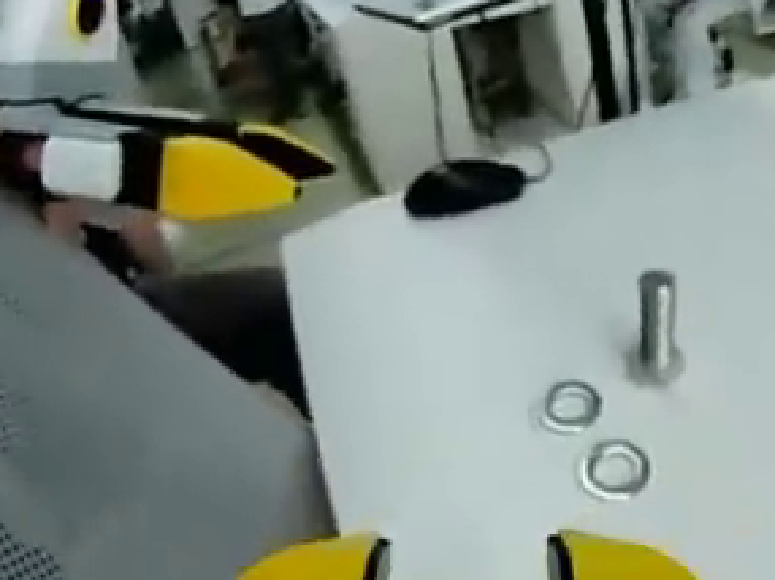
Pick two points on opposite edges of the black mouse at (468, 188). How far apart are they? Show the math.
Actual span ≈ 10.2 cm
Edge pixels: (410, 188), (521, 188)
Span in the image = 521 - 410 = 111 px
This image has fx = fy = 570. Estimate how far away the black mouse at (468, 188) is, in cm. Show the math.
Distance = focal length × actual span / span in the image = 570 × 10.2 / 111 = 52.4 cm
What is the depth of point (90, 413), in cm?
20.2
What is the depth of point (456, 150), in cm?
215.2
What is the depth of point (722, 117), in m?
0.578
